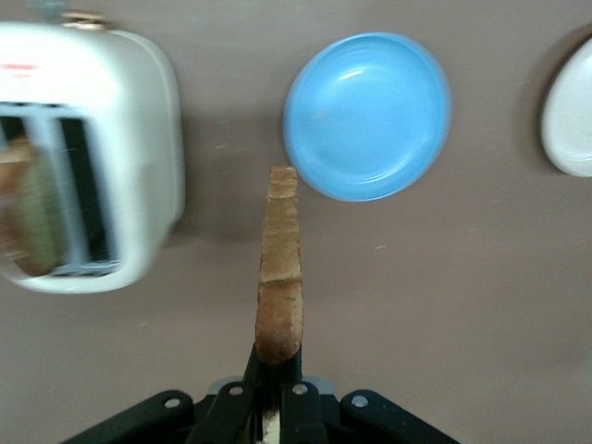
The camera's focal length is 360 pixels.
- width (the blue plate located at (366, 113)) (centimeters): 20.5
- lens-to-white toaster located at (91, 94) distance (centimeters): 26.0
- distance from camera to the tan bread slice located at (278, 326) (centimeters): 13.0
- Euclidean the blue plate located at (366, 113)–the tan bread slice located at (278, 326) (centimeters): 36.8
